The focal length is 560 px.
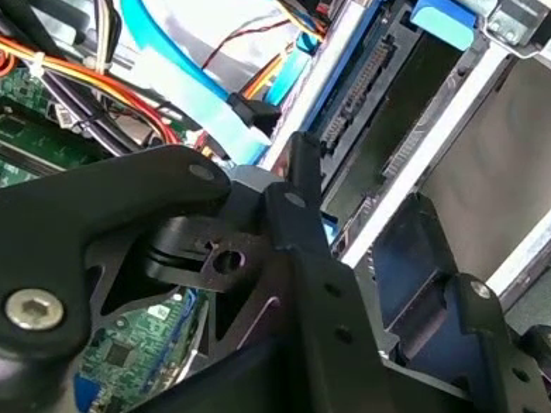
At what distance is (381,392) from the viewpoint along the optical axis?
0.073m

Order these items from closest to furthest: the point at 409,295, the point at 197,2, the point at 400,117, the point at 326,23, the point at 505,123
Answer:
the point at 409,295 < the point at 400,117 < the point at 326,23 < the point at 505,123 < the point at 197,2

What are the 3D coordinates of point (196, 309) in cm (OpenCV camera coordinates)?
(-5.0, 6.6, 35.7)

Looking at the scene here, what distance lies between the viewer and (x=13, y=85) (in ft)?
1.040

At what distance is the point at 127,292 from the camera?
0.331 feet

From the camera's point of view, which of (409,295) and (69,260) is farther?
(409,295)

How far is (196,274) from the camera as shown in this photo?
10.6cm

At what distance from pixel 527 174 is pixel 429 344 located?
13.2 cm

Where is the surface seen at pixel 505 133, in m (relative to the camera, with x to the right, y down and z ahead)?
(0.108, -0.034, 0.256)

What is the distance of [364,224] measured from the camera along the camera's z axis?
0.593 feet

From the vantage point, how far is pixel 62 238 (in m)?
0.080

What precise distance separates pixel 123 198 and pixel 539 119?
193 mm

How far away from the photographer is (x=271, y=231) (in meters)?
0.107

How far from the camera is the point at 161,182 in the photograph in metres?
0.102

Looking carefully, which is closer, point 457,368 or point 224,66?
point 457,368

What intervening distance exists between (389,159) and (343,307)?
0.092 m

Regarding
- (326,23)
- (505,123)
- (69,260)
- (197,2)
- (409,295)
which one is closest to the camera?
(69,260)

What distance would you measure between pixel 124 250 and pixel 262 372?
0.033 m

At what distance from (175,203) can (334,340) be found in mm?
38

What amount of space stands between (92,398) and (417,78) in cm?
37.2

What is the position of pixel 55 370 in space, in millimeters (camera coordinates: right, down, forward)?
(-25, 19, 65)

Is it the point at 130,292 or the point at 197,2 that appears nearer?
the point at 130,292

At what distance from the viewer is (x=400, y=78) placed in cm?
15.8
